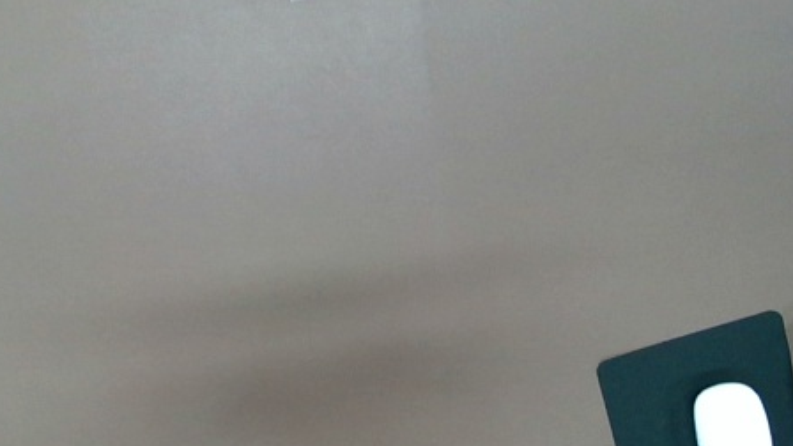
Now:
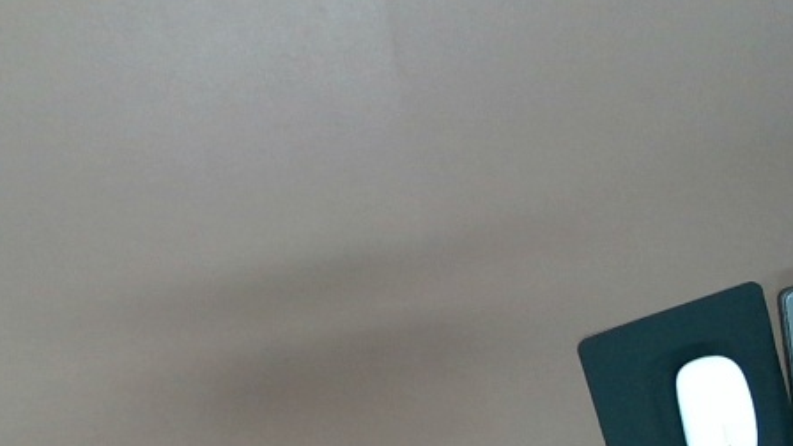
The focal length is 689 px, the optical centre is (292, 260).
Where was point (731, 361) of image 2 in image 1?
[750, 389]
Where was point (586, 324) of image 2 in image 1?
[606, 346]
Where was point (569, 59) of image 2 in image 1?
[600, 83]
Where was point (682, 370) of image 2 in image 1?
[700, 396]
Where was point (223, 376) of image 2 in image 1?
[243, 383]
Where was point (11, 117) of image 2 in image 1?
[45, 117]
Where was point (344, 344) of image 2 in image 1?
[365, 356]
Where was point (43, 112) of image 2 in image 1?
[77, 113]
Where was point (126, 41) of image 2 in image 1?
[164, 47]
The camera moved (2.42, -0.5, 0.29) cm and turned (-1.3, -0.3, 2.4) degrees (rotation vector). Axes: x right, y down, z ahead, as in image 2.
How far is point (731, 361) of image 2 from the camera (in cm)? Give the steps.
In image 1: (750, 389)
Lens distortion: small
Without the rotation = (750, 389) rotated by (1.3, 0.3, -2.4) degrees = (758, 354)
Parallax in x = 758 - 731 = 27 px
Pixels from centre = 758 - 292 = 466 px
Depth = (focal length × move right - pixels from centre × move ahead) / parallax = (689 × 2.42 - 466 × 0.29) / 27 = (1667.38 - 135.14) / 27 = 1532.24 / 27 = 56.7 cm
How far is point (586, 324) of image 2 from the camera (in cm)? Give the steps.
In image 1: (606, 346)
Lens distortion: small
Without the rotation = (606, 346) rotated by (1.3, 0.3, -2.4) degrees = (613, 317)
Parallax in x = 613 - 586 = 27 px
Pixels from centre = 613 - 292 = 321 px
Depth = (focal length × move right - pixels from centre × move ahead) / parallax = (689 × 2.42 - 321 × 0.29) / 27 = (1667.38 - 93.09) / 27 = 1574.29 / 27 = 58.3 cm
